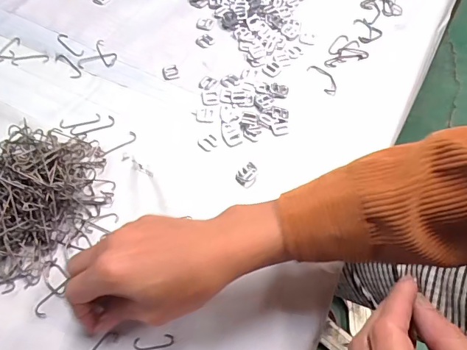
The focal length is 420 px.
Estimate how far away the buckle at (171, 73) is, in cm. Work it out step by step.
Opposite edges: (162, 74), (178, 71)
Actual size ≈ 1.8 cm
Apparent size = √((178 - 162)² + (74 - 71)²) = 16 px
Depth = focal length · actual size / apparent size = 420 · 1.8 / 16 = 47.2 cm
